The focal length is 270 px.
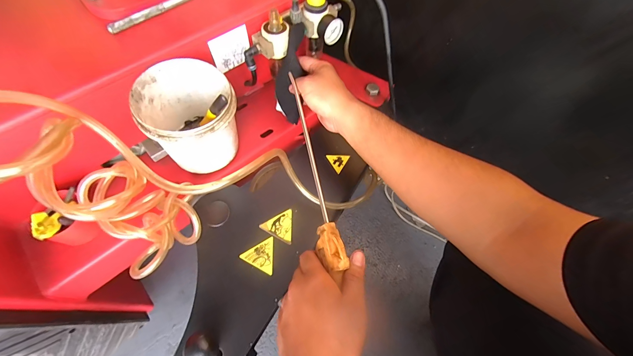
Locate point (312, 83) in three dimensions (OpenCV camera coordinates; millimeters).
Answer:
(-5, -129, 365)

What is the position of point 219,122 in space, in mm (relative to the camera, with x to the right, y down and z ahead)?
(-122, -69, 336)

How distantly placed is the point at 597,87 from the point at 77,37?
0.699m

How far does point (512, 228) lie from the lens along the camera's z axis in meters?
0.247

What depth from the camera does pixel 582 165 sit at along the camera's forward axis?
415 millimetres

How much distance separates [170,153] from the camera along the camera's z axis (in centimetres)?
38.7

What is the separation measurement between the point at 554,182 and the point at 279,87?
0.494m

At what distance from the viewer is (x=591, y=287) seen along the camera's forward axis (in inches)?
7.37

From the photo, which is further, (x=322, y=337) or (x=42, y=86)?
(x=42, y=86)

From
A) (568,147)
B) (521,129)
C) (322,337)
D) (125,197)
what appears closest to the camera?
(322,337)

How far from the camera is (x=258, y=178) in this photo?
1.656 feet

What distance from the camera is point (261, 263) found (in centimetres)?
38.3

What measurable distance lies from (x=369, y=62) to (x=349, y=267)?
1.705 ft

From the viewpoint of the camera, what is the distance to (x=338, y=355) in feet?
0.766

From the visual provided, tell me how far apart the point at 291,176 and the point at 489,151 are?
40.4cm

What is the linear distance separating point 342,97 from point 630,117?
0.368 m

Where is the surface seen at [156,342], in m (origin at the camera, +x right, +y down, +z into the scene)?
(-0.357, 0.368, 0.598)

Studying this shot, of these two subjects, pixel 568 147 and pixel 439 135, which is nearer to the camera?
pixel 568 147

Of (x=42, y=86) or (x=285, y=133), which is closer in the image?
(x=42, y=86)

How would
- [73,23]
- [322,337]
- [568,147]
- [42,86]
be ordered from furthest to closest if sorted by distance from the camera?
[568,147]
[73,23]
[42,86]
[322,337]

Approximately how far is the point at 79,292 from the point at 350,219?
0.556 metres

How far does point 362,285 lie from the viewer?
277mm

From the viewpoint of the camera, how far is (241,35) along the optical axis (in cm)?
42.2
